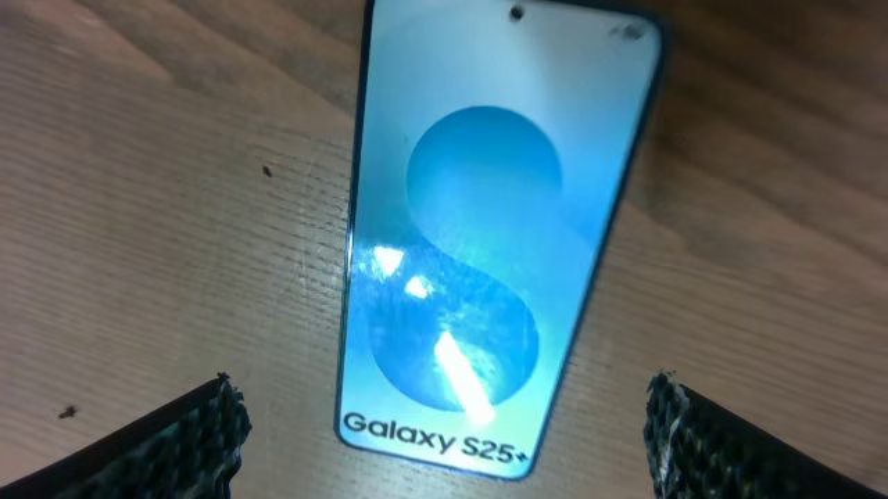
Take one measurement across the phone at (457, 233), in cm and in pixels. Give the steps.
True size: about 7.4 cm
Opposite edges: (348, 224), (602, 245)
Size in the image = sqrt((602 - 348)^2 + (245 - 224)^2) = 255 px
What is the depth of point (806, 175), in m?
0.124
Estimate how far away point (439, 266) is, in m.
0.134
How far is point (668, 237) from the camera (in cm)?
13.5
